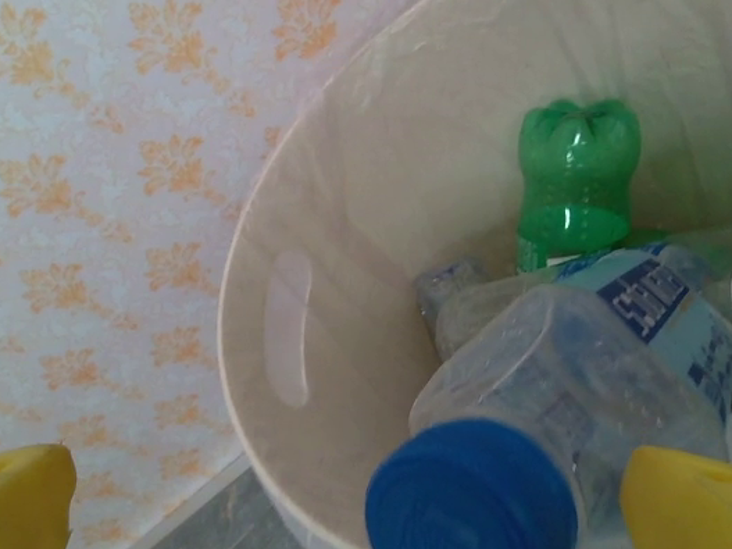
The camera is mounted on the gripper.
1. Report the 3D vector pointing from the gripper's fingertips to the green bottle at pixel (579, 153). Axes: x right, y down, z forward. Units: cm.
(12.0, -9.5, 18.9)
